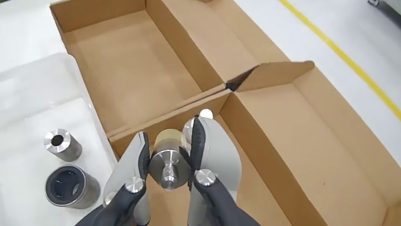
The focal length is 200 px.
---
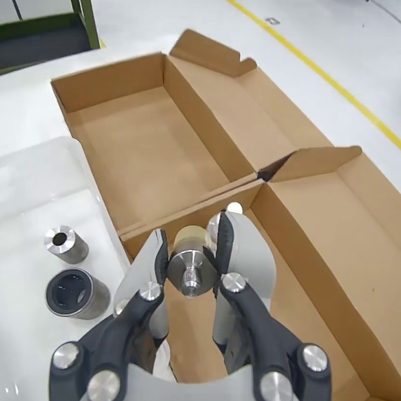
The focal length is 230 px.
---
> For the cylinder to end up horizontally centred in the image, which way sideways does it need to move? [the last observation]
Right
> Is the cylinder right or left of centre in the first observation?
Left
